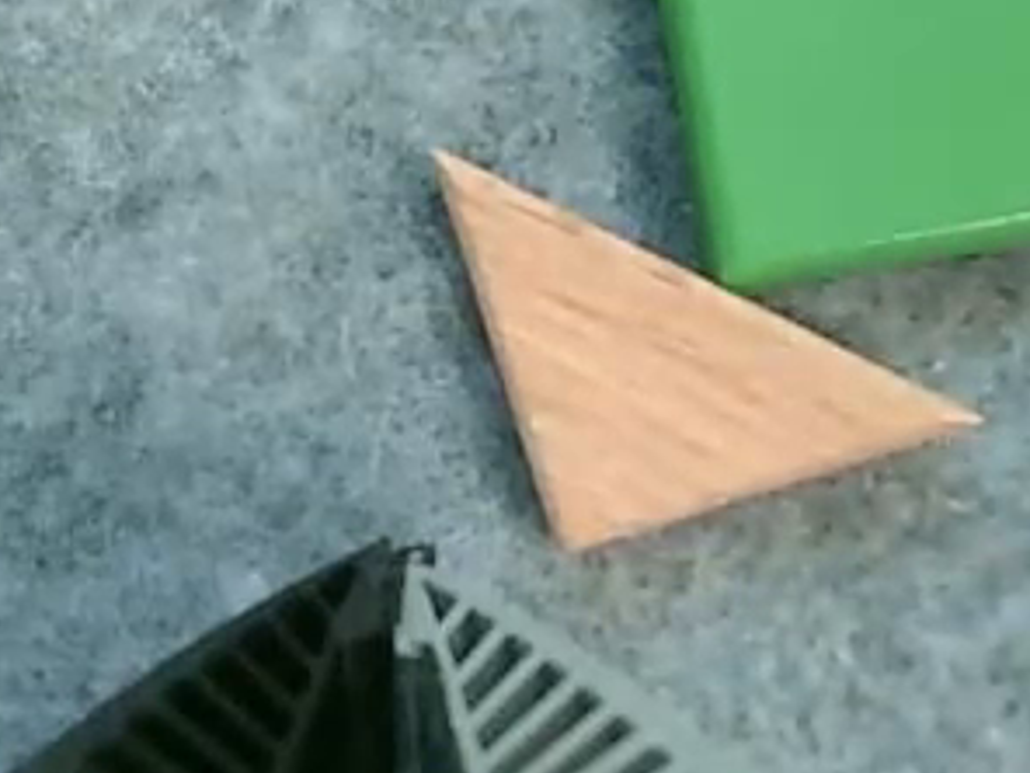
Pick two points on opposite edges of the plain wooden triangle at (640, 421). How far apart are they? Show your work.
Actual span ~ 2.4 cm
Edges: (578, 549), (709, 283)
Apparent span = sqrt((709 - 578)**2 + (549 - 283)**2) = 297 px
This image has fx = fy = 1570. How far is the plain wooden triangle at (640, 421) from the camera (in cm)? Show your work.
Depth = focal length * actual span / apparent span = 1570 * 2.4 / 297 = 12.7 cm
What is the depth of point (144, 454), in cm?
13.7
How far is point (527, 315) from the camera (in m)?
0.127
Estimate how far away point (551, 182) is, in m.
0.136
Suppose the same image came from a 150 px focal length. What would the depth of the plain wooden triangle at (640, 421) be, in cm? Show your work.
Depth = focal length * actual span / apparent span = 150 * 2.4 / 297 = 1.2 cm
